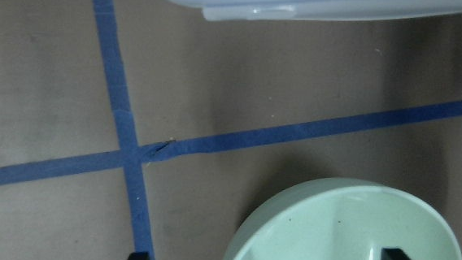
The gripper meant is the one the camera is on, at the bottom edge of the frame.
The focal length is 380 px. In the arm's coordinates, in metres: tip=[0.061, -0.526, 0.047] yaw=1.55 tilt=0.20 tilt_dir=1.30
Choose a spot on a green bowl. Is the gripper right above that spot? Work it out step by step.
Green bowl: pixel (302, 256)
Spot straight below the gripper: (233, 201)
Gap right in the image ≈ 0.044 m
Gap up in the image ≈ -0.040 m
Image right, in the arm's axes = (cos(yaw), sin(yaw)) = (cos(1.55), sin(1.55)) = (0.021, 1.000)
Image up, in the arm's axes = (-sin(yaw), cos(yaw)) = (-1.000, 0.021)
Move = gap right × image right + gap up × image up = 0.044 × (0.021, 1.000) + (-0.040) × (-1.000, 0.021) = (0.041, 0.043) m
New position = tip + move = (0.061, -0.526) + (0.041, 0.043) = (0.102, -0.483) m
Distance to move = √(0.041² + 0.043²) = 0.059 m
Lined up (within 0.02 m)? 0.059 ≥ 0.02, so no
